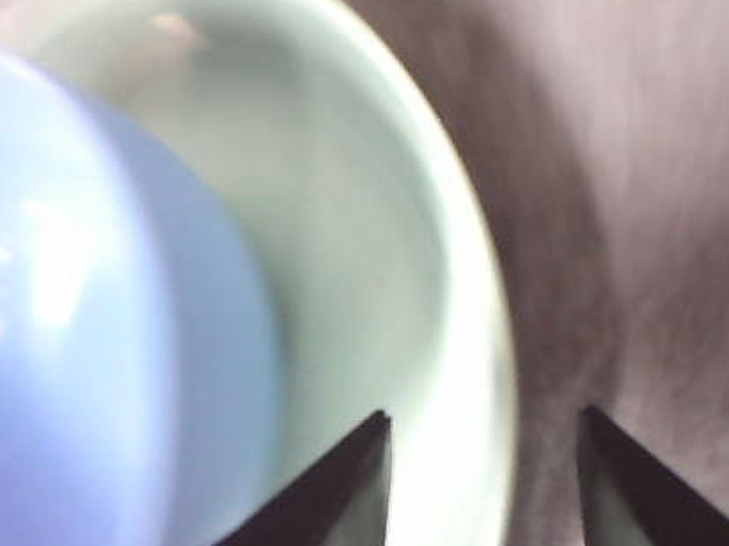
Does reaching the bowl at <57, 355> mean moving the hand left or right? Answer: left
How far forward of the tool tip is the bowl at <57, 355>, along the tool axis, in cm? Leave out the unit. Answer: 6.6
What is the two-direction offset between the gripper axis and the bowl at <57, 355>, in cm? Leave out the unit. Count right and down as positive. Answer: [-10.2, 2.2]
